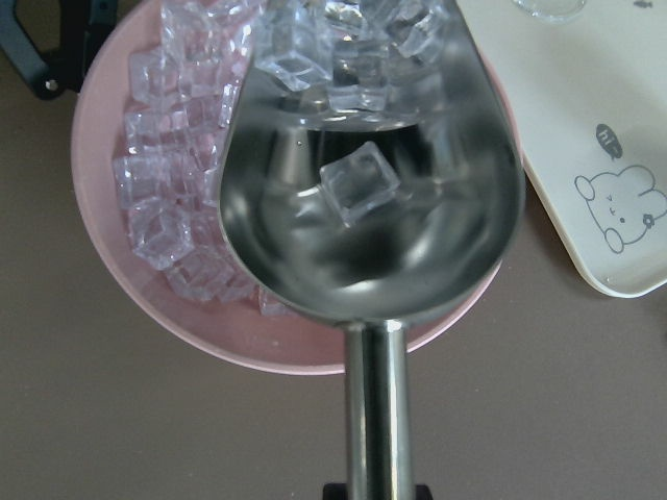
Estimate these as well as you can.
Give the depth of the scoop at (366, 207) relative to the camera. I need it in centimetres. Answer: I'd estimate 13.9 centimetres.
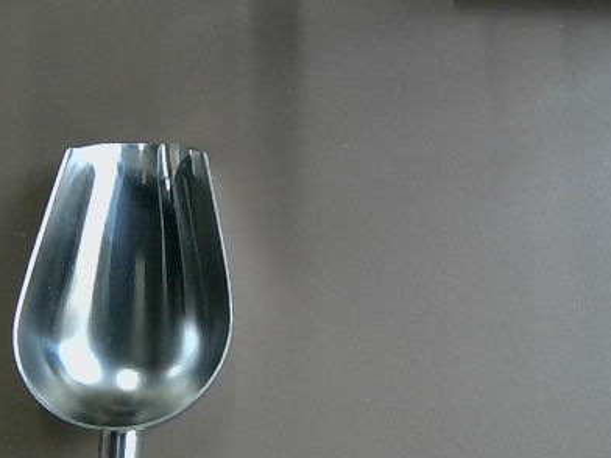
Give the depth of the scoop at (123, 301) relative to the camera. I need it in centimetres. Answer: I'd estimate 33.7 centimetres.
